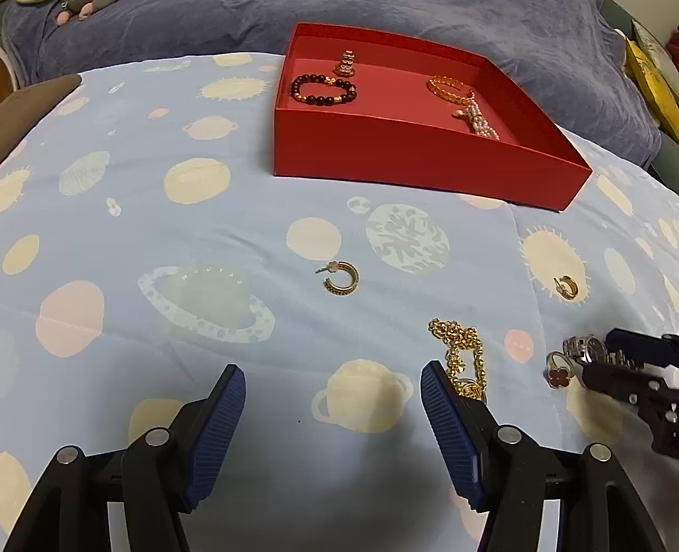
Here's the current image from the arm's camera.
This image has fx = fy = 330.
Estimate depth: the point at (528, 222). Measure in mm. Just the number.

224

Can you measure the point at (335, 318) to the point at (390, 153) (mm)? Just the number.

108

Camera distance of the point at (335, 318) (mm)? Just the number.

156

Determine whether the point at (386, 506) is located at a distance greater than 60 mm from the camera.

Yes

